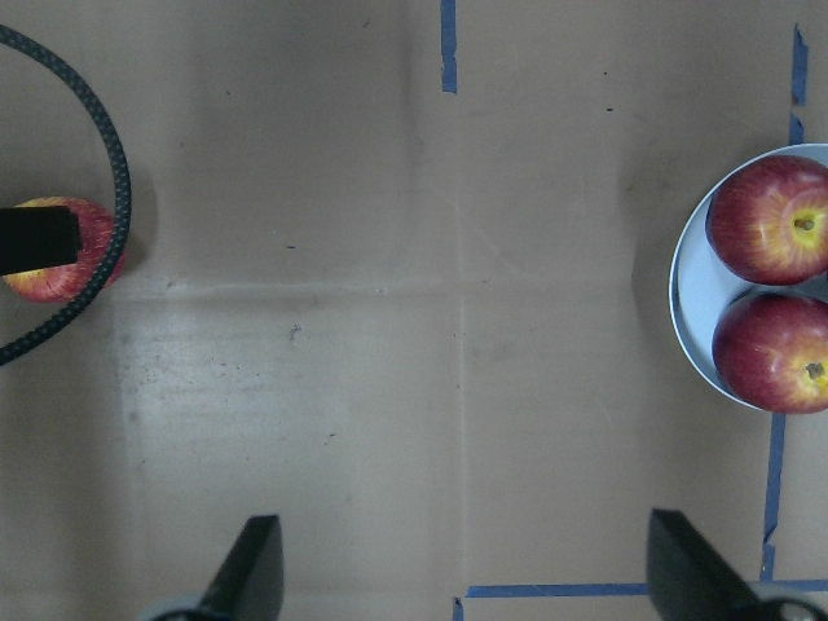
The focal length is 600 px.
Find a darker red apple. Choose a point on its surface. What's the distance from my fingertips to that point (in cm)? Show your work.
Where the fingertips would meet: at (461, 528), depth ≈ 16.0 cm
Darker red apple: at (771, 335), depth ≈ 36.2 cm
Forward = object depth - fingertip depth = 36.2 - 16.0 = 20.2 cm
Right of the fingertips ≈ 20.3 cm
Down from the fingertips ≈ -4.4 cm
Distance = √(forward² + right² + down²) = √(20.2² + 20.3² + (-4.4)²) = 29.0 cm
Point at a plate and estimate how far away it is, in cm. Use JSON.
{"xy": [705, 287], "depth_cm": 41.0}
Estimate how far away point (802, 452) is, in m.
0.436
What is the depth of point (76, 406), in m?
0.443
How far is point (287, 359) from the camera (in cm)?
43.4
